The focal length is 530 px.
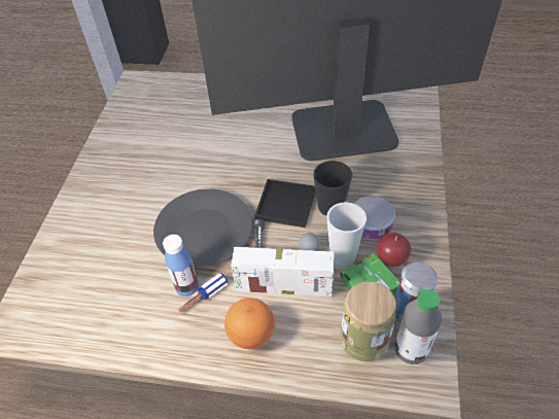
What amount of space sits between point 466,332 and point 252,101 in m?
0.935

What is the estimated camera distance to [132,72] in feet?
4.615

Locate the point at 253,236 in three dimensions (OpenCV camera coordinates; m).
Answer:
(-0.051, 0.053, 1.040)

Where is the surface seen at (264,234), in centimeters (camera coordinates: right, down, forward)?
(-3.0, 4.9, 104.2)

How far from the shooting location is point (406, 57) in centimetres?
109.3

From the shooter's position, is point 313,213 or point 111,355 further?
point 313,213

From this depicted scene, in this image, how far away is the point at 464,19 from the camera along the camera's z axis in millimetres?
1046

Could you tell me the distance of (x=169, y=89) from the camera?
1354 millimetres

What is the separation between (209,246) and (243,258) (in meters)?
0.140

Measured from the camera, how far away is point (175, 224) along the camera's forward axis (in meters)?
1.058

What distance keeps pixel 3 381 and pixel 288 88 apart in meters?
1.167

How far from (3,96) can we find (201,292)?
1.917 m

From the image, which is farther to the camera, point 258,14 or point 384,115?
point 384,115

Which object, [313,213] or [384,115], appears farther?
[384,115]

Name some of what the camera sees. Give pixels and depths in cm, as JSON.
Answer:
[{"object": "cup", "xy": [332, 178], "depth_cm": 105.8}, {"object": "box", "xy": [283, 271], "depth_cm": 89.6}, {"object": "screwdriver", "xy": [207, 290], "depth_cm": 93.5}, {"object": "jar", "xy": [368, 321], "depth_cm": 77.3}]

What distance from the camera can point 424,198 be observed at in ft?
3.562

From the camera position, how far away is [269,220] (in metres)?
1.058

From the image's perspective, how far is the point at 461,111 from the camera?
7.104ft
